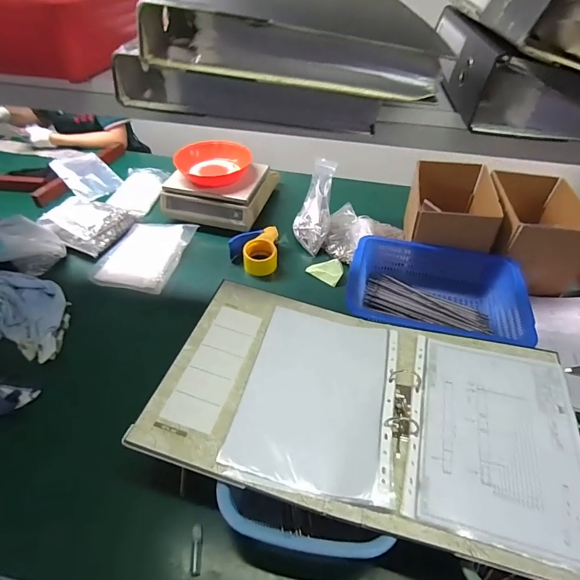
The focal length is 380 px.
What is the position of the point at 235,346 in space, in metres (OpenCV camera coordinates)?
(-0.094, 0.098, 0.652)

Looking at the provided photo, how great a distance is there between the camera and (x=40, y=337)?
0.73m

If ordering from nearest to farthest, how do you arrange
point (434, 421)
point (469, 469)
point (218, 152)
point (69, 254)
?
point (469, 469), point (434, 421), point (69, 254), point (218, 152)

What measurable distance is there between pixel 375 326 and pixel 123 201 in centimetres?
82.4

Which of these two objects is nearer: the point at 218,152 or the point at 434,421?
the point at 434,421

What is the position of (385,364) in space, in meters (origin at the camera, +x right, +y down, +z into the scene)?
(0.158, 0.123, 0.625)

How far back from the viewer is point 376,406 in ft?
1.86

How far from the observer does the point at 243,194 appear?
3.289 feet

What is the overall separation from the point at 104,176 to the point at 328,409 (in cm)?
103.8

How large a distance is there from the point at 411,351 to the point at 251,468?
0.33 m

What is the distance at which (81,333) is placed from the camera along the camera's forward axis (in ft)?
2.63

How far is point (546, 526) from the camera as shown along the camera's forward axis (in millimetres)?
452

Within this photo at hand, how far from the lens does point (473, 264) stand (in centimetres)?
87.0

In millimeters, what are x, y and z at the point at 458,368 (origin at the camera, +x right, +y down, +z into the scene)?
(277, 129, 617)

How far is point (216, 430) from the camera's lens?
0.54m

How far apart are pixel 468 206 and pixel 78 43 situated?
0.95 meters

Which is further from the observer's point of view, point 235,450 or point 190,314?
point 190,314

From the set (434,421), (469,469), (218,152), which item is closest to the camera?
(469,469)

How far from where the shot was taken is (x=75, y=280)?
0.87m

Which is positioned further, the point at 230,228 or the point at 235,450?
the point at 230,228

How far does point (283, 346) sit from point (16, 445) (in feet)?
1.60

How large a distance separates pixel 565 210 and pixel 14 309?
4.184 ft

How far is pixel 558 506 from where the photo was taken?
46.6 cm
